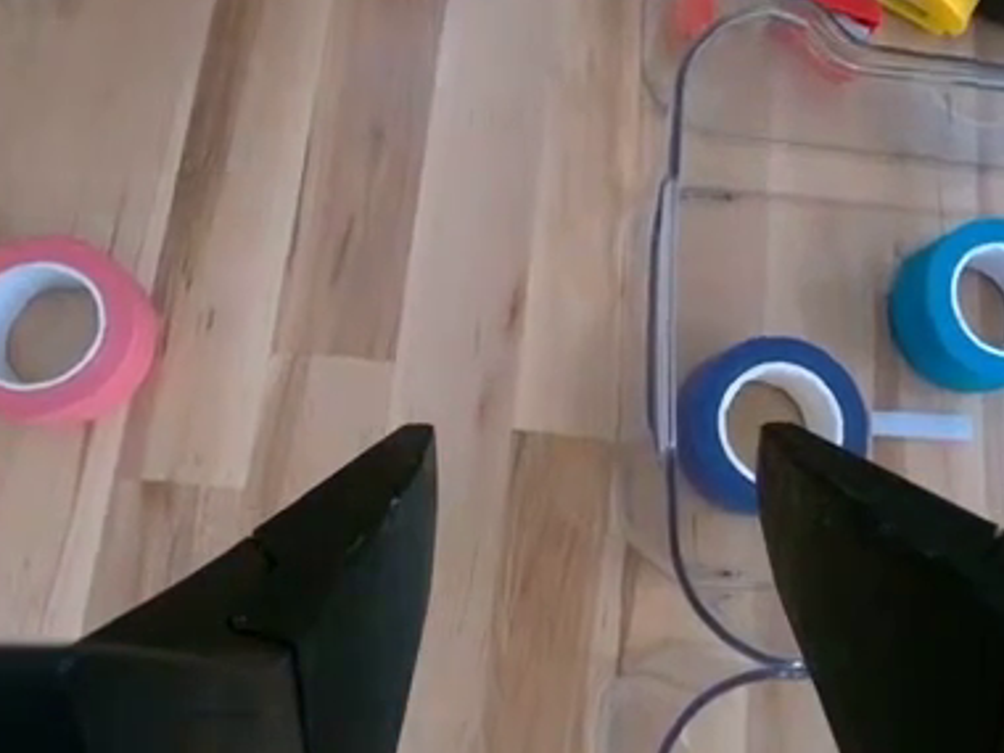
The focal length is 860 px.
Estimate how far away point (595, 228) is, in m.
0.33
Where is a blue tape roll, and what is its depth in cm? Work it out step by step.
Pixel: (997, 247)
Opposite edges: (986, 220), (986, 389)
Size in the image = 389 - 220 = 169 px
True size: about 6.3 cm
Distance = focal length * true size / size in the image = 860 * 6.3 / 169 = 32.1 cm
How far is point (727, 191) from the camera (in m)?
0.34
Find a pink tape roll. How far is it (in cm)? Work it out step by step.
Pixel: (46, 265)
Opposite edges: (47, 239), (47, 421)
Size in the image = 421 - 239 = 182 px
True size: about 6.0 cm
Distance = focal length * true size / size in the image = 860 * 6.0 / 182 = 28.4 cm
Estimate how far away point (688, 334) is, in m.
0.32
